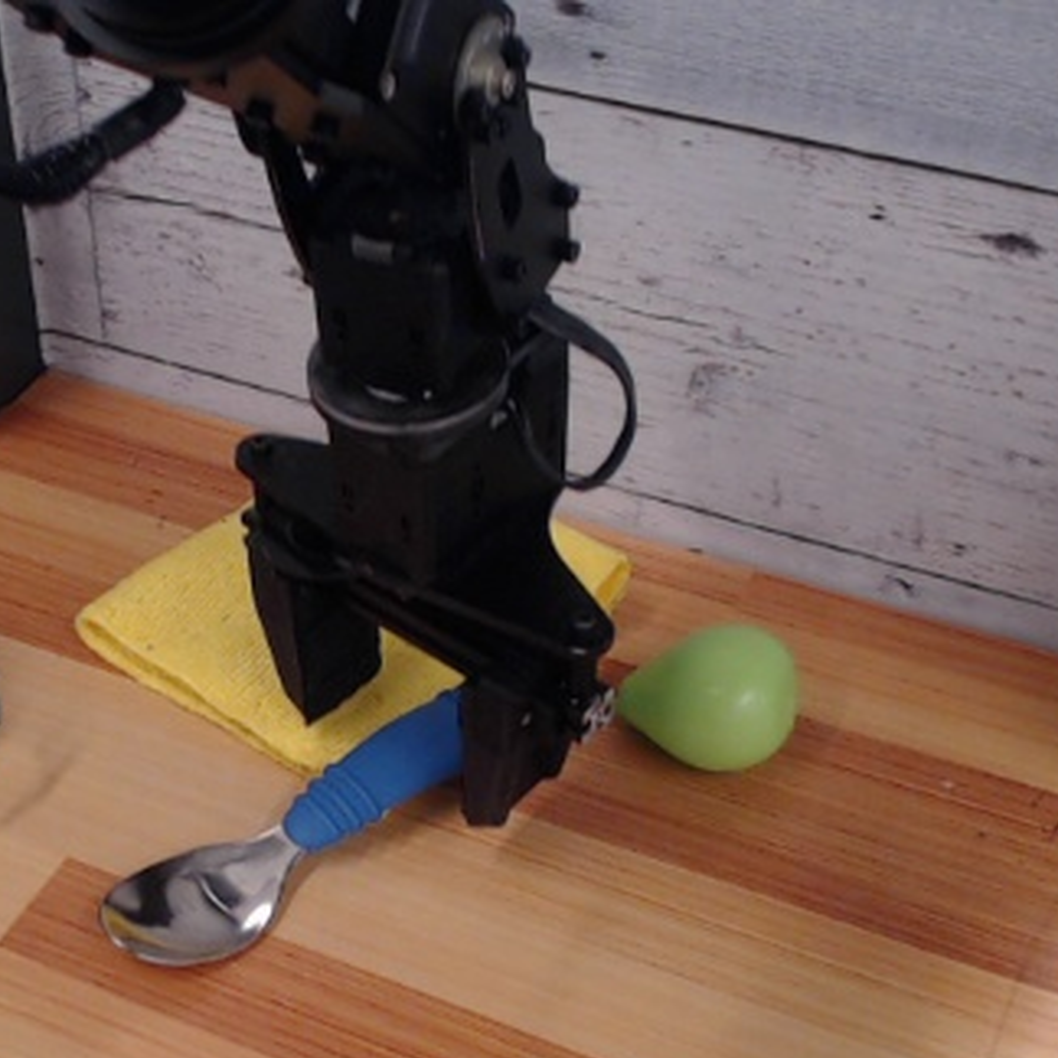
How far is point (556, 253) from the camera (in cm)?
38.4
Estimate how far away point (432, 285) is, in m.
0.360
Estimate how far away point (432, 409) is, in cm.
38.0
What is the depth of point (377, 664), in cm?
48.9
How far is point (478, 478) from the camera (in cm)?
40.5
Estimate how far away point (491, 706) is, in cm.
41.5
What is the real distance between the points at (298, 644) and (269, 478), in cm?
4.1
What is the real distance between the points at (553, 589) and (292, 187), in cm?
9.8
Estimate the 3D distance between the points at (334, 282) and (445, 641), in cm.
9.0
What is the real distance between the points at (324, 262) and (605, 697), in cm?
10.9
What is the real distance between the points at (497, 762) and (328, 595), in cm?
6.0
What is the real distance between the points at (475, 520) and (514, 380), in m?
0.031
